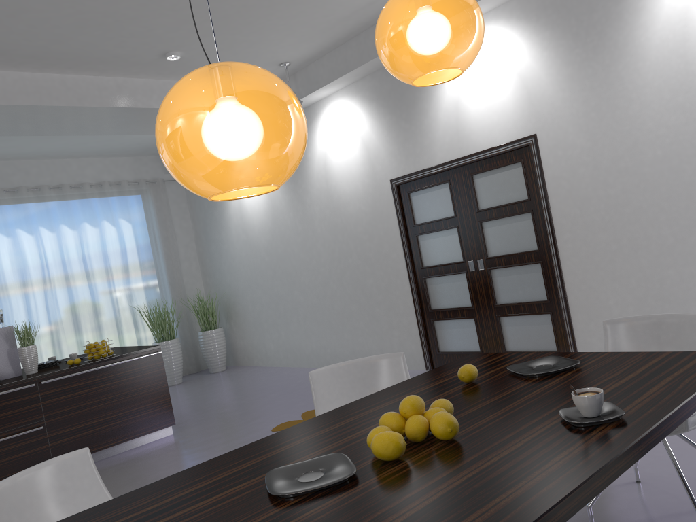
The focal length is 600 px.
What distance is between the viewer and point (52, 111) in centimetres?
566

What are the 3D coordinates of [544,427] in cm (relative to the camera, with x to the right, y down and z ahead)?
(53, 45, 161)

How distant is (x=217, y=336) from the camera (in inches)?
357

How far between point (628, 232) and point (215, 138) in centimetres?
413

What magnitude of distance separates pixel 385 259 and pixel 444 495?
5356 mm

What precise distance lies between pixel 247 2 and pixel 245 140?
404cm

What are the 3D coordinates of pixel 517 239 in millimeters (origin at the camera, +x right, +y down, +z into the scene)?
(1518, -192, 5396)

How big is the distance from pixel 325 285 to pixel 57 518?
5427 millimetres

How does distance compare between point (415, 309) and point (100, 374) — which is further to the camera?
point (415, 309)

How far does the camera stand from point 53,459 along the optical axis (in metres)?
2.23

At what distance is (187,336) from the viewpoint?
947 centimetres

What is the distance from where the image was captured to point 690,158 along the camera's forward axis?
4227 millimetres

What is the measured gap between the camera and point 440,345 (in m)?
6.26

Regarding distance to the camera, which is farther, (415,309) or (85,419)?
(415,309)

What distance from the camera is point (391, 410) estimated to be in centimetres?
208

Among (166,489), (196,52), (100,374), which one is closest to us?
(166,489)

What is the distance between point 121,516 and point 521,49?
4.73 meters

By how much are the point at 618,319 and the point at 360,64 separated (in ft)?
13.3

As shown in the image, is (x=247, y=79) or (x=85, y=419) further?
(x=85, y=419)

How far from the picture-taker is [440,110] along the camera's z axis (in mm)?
5780

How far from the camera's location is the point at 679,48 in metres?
4.18

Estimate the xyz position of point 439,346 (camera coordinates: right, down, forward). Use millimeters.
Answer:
(952, 895, 6275)

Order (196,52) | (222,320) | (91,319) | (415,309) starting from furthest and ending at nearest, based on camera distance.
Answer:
(222,320) → (91,319) → (415,309) → (196,52)
